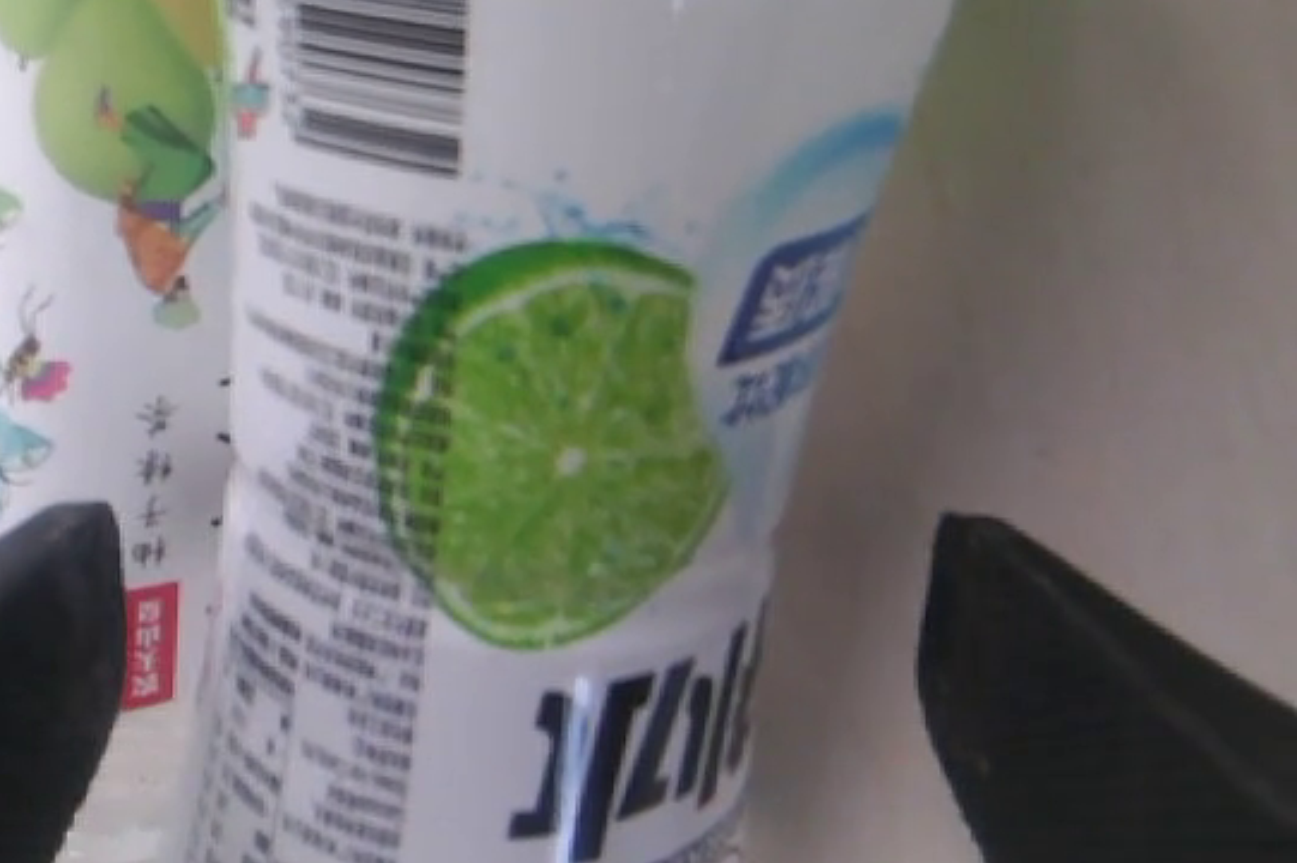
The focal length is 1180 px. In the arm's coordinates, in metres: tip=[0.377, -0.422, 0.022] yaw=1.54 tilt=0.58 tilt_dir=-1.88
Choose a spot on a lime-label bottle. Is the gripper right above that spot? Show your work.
Lime-label bottle: at (555, 456)
Where the gripper would land: (542, 594)
Error right in the picture ≈ 0.010 m
Error up in the picture ≈ 0.022 m
Picture right, in the arm's axes = (cos(yaw), sin(yaw)) = (cos(1.54), sin(1.54)) = (0.031, 1.000)
Picture up, in the arm's axes = (-sin(yaw), cos(yaw)) = (-1.000, 0.031)
Move = error right × picture right + error up × picture up = 0.010 × (0.031, 1.000) + 0.022 × (-1.000, 0.031) = (-0.022, 0.011) m
Goal = tip + move = (0.377, -0.422) + (-0.022, 0.011) = (0.355, -0.411) m
Distance to move = √((-0.022)² + 0.011²) = 0.025 m
Lined up (within 0.02 m)? 0.025 ≥ 0.02, so no
